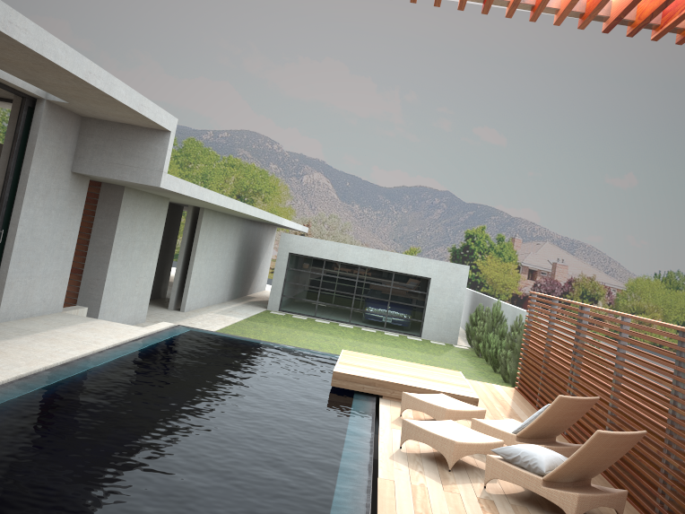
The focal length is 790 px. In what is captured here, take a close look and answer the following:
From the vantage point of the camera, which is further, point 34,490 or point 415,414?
point 415,414

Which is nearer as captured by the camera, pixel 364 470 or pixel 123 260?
pixel 364 470

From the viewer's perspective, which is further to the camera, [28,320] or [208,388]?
[28,320]

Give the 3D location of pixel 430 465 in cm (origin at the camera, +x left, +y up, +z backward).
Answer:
(-85, -199, -790)

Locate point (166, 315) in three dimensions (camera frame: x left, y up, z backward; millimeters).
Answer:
(4619, -1507, -21056)

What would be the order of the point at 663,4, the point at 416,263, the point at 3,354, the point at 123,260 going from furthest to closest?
the point at 416,263 > the point at 123,260 > the point at 3,354 > the point at 663,4

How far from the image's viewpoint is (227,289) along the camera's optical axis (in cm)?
2840

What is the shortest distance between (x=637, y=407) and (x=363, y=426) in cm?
292

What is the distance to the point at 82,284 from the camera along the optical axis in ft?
51.1

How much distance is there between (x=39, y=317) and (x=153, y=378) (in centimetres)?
399

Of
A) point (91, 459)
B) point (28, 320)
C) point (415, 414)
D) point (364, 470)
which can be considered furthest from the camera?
point (28, 320)

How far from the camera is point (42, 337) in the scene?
1092 centimetres

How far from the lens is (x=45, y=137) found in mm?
11624

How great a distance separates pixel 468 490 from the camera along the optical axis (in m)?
7.26

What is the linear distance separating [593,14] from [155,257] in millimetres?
16274

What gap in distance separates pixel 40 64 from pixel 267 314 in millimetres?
18900

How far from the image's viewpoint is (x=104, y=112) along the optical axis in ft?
38.5

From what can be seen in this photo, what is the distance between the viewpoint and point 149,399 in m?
8.51

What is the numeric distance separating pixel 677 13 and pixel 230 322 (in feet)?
64.5

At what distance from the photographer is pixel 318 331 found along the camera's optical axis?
24.2 m

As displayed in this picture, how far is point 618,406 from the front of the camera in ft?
28.2

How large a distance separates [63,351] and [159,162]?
371cm

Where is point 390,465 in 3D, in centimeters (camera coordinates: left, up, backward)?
(-45, -192, -763)
